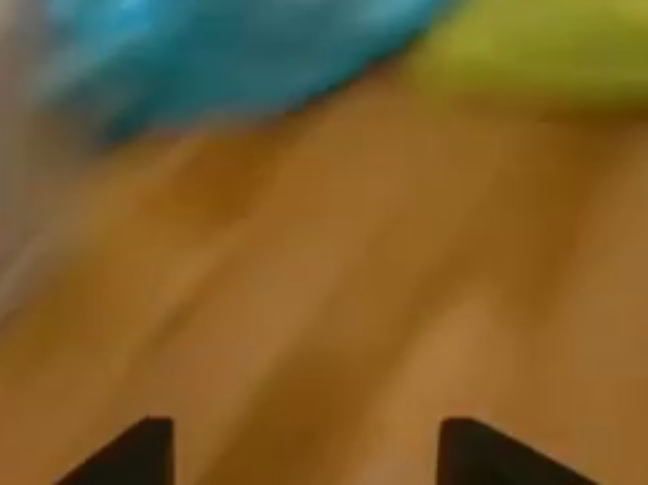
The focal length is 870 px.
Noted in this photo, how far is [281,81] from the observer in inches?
15.20

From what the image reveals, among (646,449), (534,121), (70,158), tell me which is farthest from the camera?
(534,121)

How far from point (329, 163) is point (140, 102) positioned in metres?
0.085

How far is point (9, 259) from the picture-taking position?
0.941 feet

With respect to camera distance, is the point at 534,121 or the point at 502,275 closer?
the point at 502,275

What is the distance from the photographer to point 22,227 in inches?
11.29

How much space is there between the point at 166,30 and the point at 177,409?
16.8 cm

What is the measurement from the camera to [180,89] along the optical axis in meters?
0.375

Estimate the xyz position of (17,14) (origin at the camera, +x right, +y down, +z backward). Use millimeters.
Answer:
(-79, -59, -220)

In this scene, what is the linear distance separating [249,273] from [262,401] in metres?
0.054

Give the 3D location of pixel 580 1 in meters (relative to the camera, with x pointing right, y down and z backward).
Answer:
(0.117, -0.111, -0.422)

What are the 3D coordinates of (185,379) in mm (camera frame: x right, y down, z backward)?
(-50, 49, -305)

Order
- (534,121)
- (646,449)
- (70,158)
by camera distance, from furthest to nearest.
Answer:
1. (534,121)
2. (70,158)
3. (646,449)

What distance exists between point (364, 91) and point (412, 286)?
104mm

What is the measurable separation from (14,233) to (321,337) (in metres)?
0.117

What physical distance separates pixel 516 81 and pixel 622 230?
88 mm

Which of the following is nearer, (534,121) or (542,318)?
(542,318)

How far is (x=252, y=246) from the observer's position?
342 mm

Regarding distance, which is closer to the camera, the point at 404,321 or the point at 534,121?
the point at 404,321

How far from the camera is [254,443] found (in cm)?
29.5

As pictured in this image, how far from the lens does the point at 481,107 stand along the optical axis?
0.404 m

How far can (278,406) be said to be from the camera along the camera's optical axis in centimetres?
30.4

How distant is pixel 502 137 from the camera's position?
15.56 inches
